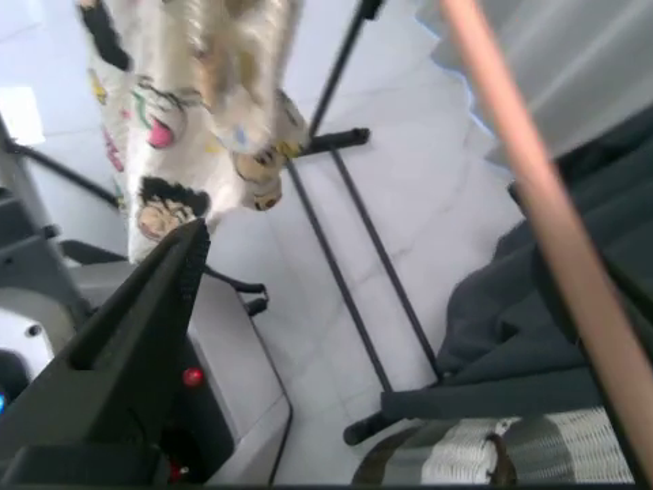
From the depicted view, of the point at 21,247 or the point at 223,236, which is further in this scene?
the point at 223,236

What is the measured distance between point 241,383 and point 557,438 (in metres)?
0.591

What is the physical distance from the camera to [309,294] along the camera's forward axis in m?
1.080

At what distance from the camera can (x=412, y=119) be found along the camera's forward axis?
54.86 inches

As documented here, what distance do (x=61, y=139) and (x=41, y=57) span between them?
0.247 meters

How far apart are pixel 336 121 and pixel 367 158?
0.480ft

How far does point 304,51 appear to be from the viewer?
1365 mm

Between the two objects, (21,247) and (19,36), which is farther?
(19,36)

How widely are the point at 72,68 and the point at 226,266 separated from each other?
0.650 m

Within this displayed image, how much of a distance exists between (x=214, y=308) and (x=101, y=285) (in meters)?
0.179

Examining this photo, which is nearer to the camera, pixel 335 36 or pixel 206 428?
pixel 206 428

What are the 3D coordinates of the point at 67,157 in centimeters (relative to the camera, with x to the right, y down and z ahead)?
(-61.0, -20.7, 104.5)

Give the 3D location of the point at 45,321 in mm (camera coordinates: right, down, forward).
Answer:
(-190, 52, 301)

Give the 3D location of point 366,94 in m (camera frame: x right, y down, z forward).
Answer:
(0.127, -0.474, 1.379)

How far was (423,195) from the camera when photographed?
1291mm

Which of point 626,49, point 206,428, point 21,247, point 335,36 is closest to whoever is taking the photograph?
point 21,247

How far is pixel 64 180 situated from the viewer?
3.350 ft

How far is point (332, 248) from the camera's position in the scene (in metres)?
1.142

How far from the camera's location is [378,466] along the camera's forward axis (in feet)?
2.790

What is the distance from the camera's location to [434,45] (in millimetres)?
1545

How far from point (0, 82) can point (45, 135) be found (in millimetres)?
181

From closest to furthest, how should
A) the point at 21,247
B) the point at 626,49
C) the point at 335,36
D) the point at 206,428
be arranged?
the point at 21,247 < the point at 206,428 < the point at 626,49 < the point at 335,36

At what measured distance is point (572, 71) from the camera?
44.54 inches
